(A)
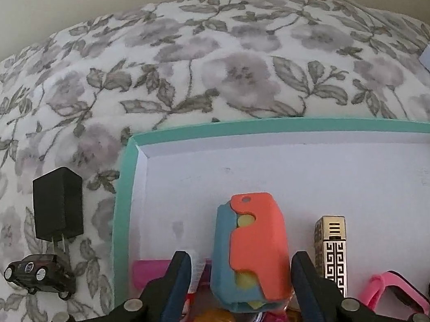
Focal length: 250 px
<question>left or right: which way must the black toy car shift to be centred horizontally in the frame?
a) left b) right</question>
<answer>b</answer>
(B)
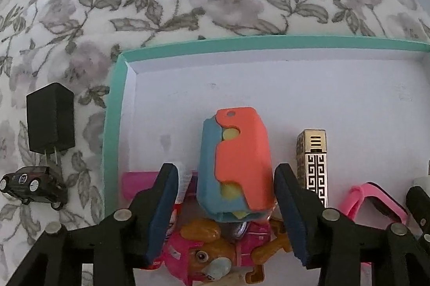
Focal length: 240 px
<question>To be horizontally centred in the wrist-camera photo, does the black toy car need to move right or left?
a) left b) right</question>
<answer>b</answer>
